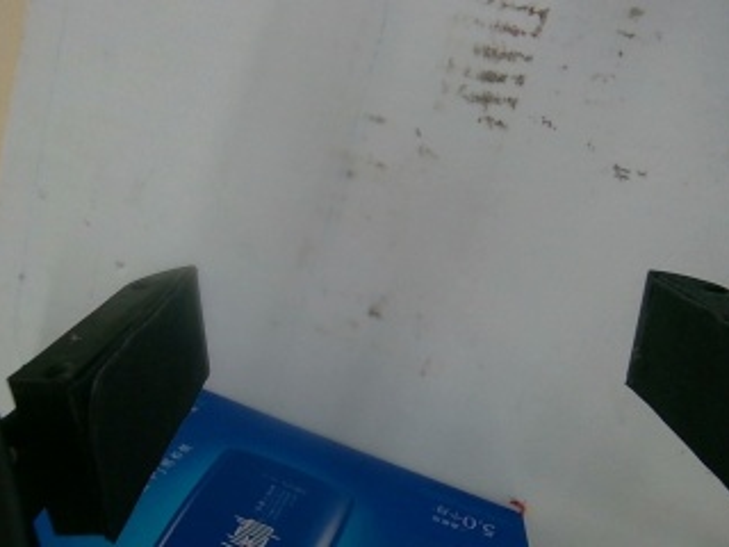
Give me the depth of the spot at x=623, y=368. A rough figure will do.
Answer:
approx. 0.25 meters
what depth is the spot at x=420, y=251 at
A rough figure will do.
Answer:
approx. 0.26 meters
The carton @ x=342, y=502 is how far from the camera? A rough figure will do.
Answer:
approx. 0.23 meters
